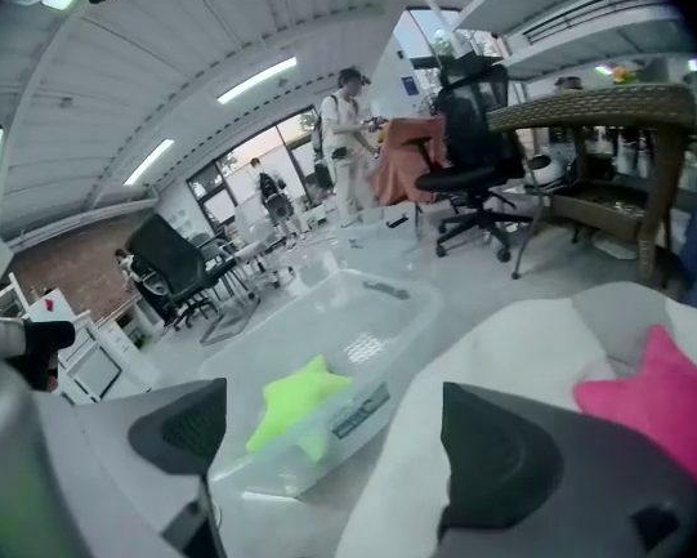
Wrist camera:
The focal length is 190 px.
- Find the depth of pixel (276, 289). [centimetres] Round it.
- I'd estimate 175 centimetres.
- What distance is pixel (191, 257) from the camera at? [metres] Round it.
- Its depth is about 1.07 metres.
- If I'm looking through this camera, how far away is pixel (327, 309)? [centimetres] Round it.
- 72 centimetres or so.
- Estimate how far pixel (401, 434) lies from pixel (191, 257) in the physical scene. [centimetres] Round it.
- ~146 centimetres
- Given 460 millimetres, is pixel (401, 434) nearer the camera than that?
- yes
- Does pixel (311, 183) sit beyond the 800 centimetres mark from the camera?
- no
